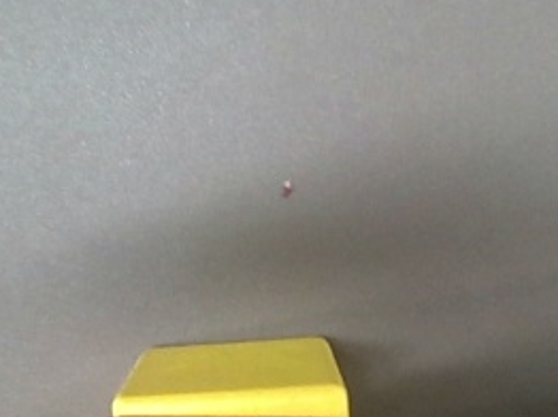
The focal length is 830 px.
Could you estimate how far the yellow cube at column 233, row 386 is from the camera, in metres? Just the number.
0.178
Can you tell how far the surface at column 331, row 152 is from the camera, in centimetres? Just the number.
21.4
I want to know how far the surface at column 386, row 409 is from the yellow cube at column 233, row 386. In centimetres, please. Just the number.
5.8
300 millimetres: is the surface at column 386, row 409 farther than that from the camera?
no
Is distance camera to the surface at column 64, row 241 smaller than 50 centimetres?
yes
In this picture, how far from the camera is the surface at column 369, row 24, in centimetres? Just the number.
21.2
